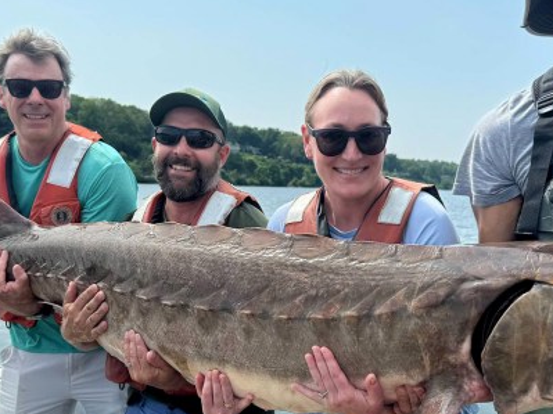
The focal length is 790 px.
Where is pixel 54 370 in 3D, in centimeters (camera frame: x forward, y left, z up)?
(448, 127, -94)

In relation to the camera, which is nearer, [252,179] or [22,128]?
[22,128]

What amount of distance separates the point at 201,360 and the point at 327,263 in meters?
0.71

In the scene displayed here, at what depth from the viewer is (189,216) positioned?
3971mm

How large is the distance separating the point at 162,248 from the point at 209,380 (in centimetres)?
65

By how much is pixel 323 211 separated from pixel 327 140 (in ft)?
1.26

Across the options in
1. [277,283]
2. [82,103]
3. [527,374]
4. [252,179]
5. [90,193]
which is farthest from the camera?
[82,103]

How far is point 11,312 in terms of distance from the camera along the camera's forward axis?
4106 mm

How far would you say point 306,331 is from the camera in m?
2.94

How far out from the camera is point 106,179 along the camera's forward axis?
4534 millimetres

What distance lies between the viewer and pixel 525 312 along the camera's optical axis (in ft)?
8.20

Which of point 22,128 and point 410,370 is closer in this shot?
point 410,370

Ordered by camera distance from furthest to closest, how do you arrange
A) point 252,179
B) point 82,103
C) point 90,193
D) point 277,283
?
point 82,103 > point 252,179 > point 90,193 > point 277,283

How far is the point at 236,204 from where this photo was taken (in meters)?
3.94

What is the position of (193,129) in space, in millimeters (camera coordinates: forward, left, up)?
(3951, 417, 388)

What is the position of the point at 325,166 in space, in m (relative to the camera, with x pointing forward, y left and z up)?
(3.30, -0.20, 0.17)

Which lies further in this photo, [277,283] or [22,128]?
[22,128]

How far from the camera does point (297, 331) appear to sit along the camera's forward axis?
297 cm

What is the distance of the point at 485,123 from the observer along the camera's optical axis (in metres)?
3.16

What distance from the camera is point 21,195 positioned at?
4675 mm

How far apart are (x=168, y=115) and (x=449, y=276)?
6.20ft

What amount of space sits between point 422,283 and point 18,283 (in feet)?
7.06

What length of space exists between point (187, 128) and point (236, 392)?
1416 mm
